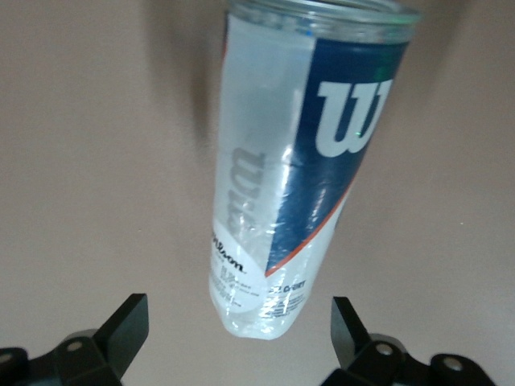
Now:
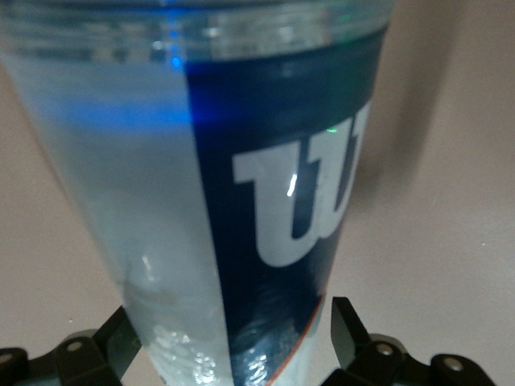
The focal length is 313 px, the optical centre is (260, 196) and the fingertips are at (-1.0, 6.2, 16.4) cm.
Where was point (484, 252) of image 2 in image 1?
[459, 230]
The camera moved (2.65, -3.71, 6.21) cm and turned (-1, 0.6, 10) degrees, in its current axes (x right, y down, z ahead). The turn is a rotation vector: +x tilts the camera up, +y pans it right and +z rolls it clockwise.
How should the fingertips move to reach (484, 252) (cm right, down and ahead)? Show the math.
Match in image 1: (459, 230)
Lens distortion: small
Without the rotation = (459, 230) rotated by (1, -0.6, -10) degrees = (457, 190)
Shift in y = 190 - 252 = -62 px
Pixels from centre = 190 - 196 = -6 px
Depth = (focal length · move down - pixels from centre · move ahead) / shift = (313 · (-3.71) - (-6) · 6.21) / (-62) = (-1161.23 - (-37.26)) / (-62) = -1123.97 / (-62) = 18.1 cm
Right of the camera ≈ 13.2 cm
Down from the camera ≈ 3.3 cm
Offset = (right, down, depth) - fingertips = (13.2, 3.3, 18.1) - (-1.0, 6.2, 16.4) = (14.2, -2.9, 1.7) cm
Between the fingers? no
